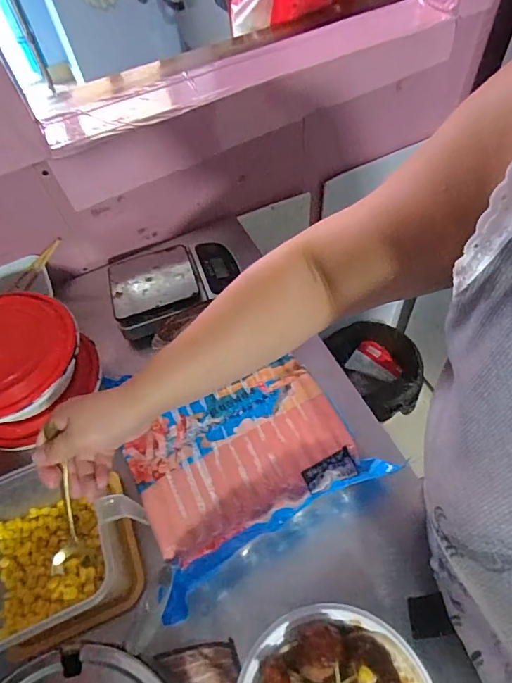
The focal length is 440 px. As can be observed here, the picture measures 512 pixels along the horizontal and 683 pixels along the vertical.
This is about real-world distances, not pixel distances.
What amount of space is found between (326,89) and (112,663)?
75.9 cm

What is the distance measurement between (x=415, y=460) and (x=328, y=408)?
93.8 centimetres

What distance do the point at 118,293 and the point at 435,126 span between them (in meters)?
0.671

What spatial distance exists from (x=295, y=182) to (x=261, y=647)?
2.292 ft

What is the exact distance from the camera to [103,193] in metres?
0.646

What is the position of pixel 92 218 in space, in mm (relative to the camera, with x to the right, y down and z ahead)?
(-248, -186, 670)

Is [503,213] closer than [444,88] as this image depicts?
Yes

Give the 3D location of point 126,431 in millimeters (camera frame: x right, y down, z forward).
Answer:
(-118, 82, 400)

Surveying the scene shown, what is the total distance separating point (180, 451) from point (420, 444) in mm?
1015

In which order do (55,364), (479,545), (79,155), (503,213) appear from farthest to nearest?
(79,155) > (55,364) > (479,545) > (503,213)

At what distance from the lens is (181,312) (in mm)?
617

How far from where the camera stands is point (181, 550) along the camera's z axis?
0.460m

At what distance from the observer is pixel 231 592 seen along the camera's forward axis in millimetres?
473

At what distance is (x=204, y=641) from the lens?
1.460 ft

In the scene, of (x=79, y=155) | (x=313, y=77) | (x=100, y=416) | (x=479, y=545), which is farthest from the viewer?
(x=313, y=77)

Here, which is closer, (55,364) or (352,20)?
(55,364)

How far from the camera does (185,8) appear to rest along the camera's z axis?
1.896 metres

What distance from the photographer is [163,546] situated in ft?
1.527

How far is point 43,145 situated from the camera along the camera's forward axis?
1.890 feet

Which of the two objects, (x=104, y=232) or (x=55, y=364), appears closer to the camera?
(x=55, y=364)

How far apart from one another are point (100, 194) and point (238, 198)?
0.239 m

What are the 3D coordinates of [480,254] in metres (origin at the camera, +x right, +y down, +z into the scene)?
(0.110, -0.043, 0.217)

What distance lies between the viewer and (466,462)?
23.8 cm
